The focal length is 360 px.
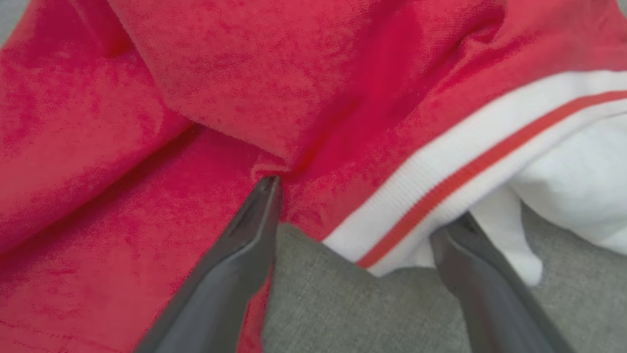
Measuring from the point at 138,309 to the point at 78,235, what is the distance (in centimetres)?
3.7

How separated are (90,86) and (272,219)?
10.1 centimetres

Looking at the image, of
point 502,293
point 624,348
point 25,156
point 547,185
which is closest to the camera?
point 502,293

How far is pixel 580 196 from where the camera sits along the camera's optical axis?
9.6cm

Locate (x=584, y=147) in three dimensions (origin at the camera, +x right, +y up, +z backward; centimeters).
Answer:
(7.7, 0.8, -9.5)

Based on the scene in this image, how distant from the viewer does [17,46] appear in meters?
0.143

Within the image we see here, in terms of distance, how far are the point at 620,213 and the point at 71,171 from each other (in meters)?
0.182

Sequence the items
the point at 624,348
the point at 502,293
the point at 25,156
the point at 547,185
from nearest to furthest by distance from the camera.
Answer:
the point at 502,293
the point at 547,185
the point at 624,348
the point at 25,156

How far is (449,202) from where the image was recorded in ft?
0.290

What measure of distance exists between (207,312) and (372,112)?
0.071 metres

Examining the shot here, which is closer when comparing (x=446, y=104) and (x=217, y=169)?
(x=446, y=104)

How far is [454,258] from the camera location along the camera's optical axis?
0.081 meters

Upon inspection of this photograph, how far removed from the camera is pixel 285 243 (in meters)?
0.129

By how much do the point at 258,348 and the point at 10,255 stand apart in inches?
3.92

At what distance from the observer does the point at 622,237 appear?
11.2 cm

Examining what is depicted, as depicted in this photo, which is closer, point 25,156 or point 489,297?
point 489,297

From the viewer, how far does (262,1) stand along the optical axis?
0.103 m

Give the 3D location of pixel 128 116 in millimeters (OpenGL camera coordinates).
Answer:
(-68, 22, -134)

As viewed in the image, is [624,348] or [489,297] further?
[624,348]

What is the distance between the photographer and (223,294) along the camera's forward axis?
0.231ft

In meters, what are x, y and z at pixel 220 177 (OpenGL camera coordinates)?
(-0.035, 0.000, -0.138)

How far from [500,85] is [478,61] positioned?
0.010 meters

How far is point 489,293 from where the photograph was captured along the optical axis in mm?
68
